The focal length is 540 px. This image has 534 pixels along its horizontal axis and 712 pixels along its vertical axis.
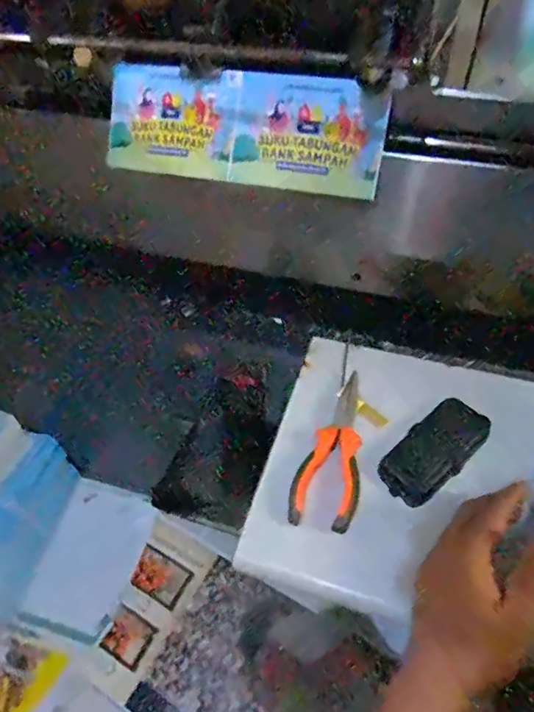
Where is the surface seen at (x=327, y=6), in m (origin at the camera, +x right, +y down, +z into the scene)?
(0.057, -0.327, 0.506)

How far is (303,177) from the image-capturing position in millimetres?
566

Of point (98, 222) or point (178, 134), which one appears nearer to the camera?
point (178, 134)

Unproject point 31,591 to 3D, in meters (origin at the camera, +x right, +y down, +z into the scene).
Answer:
(-0.484, 0.485, 1.113)

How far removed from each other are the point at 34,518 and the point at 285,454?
2.784 feet

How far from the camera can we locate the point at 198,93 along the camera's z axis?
0.57 m

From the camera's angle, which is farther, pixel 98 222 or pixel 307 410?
pixel 98 222

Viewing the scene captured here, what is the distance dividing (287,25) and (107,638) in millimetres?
1044

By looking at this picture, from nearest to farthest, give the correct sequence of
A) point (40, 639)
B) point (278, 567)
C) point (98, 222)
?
1. point (278, 567)
2. point (98, 222)
3. point (40, 639)

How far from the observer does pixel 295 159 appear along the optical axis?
1.842 feet

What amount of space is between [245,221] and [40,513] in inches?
33.07

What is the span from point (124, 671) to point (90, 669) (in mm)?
65

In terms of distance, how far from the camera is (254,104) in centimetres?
56.0

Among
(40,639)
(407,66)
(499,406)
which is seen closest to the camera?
(407,66)

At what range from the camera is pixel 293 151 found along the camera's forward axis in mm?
560

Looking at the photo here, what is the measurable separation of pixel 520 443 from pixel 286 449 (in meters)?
0.26

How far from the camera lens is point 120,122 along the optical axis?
610mm

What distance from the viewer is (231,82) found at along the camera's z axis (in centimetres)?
56.1

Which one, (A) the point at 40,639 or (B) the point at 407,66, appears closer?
(B) the point at 407,66

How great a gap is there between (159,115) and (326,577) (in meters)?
0.50

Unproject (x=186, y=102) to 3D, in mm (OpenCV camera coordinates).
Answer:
(-87, -272, 581)

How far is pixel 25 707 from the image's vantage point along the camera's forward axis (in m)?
0.97

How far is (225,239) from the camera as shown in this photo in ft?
2.15
